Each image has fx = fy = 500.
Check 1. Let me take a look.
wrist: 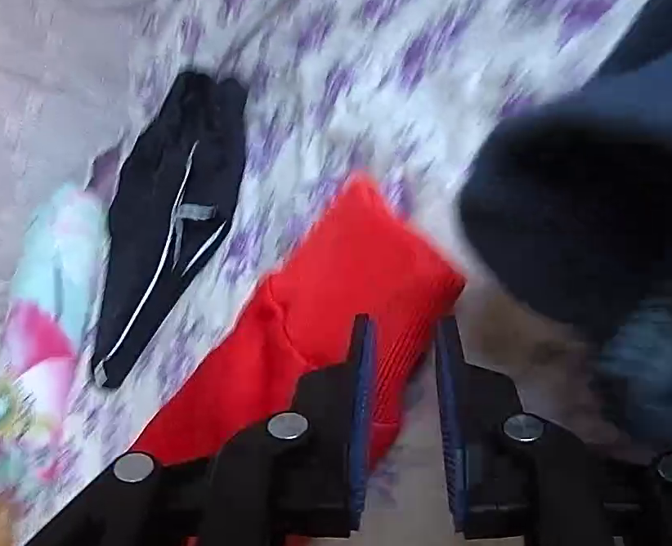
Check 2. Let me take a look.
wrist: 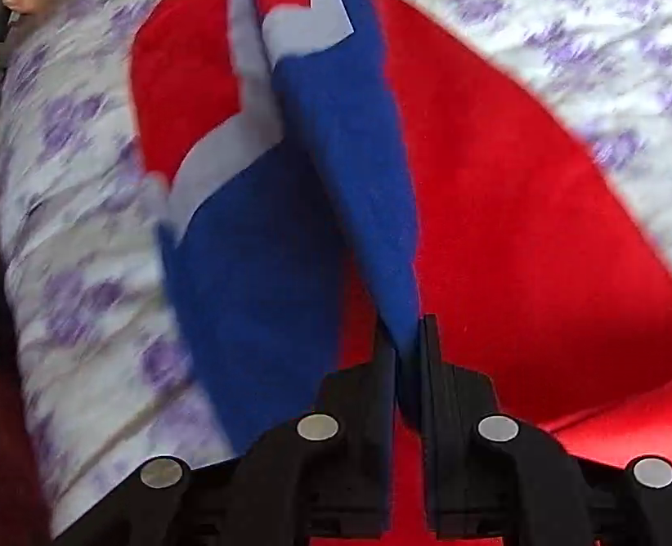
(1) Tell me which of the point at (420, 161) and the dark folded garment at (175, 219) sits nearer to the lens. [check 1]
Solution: The point at (420, 161)
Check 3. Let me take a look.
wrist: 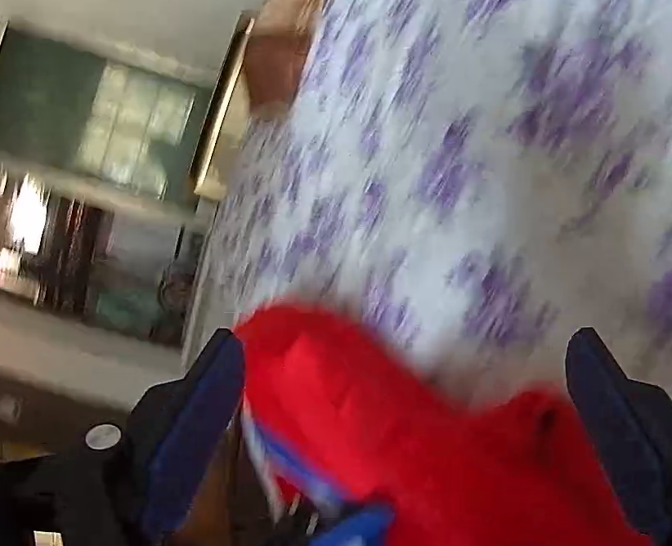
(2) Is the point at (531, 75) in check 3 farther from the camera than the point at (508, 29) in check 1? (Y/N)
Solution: Y
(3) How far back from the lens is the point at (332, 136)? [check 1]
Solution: 250 mm
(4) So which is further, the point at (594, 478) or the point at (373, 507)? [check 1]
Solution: The point at (373, 507)
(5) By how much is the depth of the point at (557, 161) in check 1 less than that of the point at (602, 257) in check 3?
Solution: 87 mm
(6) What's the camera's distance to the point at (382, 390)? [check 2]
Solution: 92 mm
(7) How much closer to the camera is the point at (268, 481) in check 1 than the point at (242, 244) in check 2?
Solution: 126 mm
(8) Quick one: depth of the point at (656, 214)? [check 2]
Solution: 220 mm
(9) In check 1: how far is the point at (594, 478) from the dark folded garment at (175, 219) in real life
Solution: 317 mm
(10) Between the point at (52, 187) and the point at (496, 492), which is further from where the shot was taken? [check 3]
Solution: The point at (52, 187)
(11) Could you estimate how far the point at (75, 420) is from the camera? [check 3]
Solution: 1752 mm
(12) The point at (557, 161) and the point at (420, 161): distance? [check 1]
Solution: 120 mm
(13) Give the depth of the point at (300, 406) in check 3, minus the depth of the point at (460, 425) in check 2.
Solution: 196 mm
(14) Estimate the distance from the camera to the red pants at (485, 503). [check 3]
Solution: 159 mm
